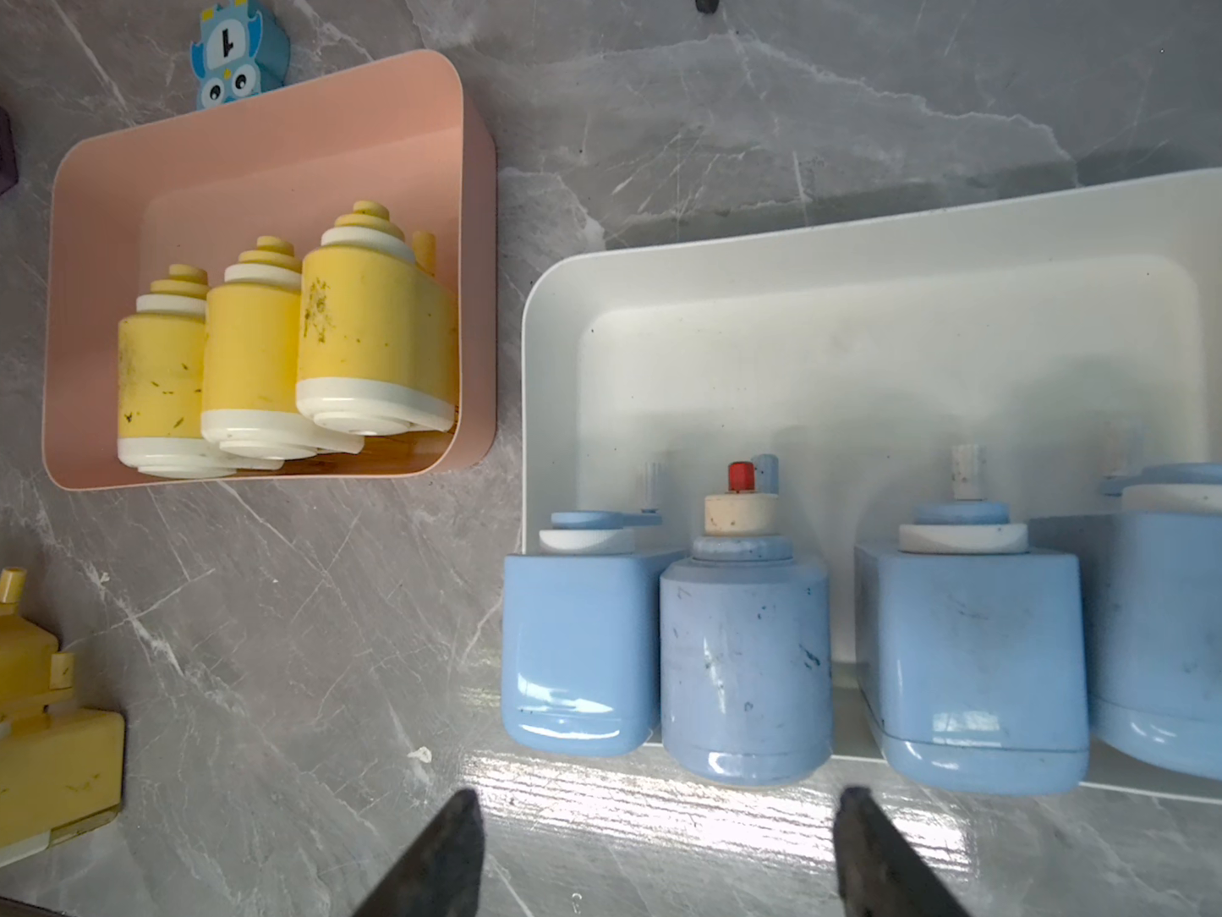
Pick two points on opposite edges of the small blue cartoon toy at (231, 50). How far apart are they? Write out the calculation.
Physical span ≈ 5.8 cm
Endpoints: (192, 61), (286, 35)
Apparent span = √((286 - 192)² + (61 - 35)²) = 98 px
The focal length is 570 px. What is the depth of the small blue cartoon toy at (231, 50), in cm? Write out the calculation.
Distance from the camera = focal length × physical span / apparent span = 570 × 5.8 / 98 = 33.7 cm
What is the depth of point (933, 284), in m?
0.24
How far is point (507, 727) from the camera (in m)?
0.20
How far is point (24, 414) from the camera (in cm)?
38.7
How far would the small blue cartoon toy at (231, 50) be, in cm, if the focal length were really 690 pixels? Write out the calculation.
Distance from the camera = focal length × physical span / apparent span = 690 × 5.8 / 98 = 40.8 cm
